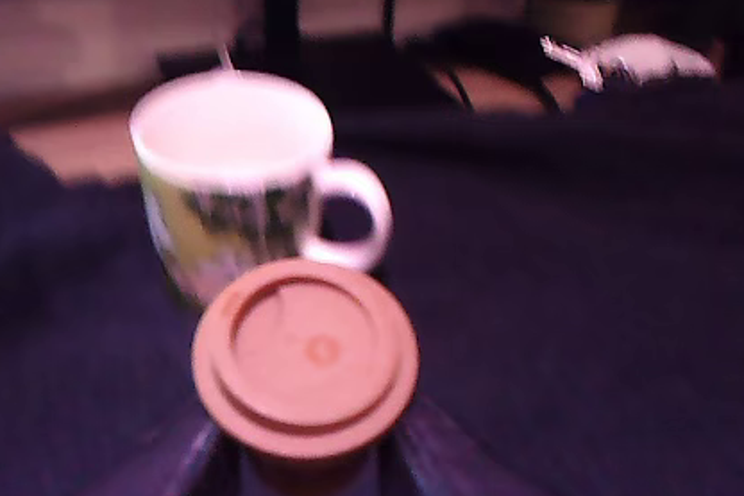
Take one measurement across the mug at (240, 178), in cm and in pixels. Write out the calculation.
Physical size ≈ 7.8 cm
Edge pixels: (144, 201), (331, 158)
Size in the image = sqrt((331 - 144)^2 + (201 - 158)^2) = 192 px
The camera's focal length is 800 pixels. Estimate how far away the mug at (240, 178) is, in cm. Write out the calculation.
Distance = focal length * physical size / size in the image = 800 * 7.8 / 192 = 32.5 cm
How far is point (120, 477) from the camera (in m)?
0.09
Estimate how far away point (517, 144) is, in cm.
42.3
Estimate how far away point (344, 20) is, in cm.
64.3
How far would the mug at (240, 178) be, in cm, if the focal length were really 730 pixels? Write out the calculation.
Distance = focal length * physical size / size in the image = 730 * 7.8 / 192 = 29.7 cm
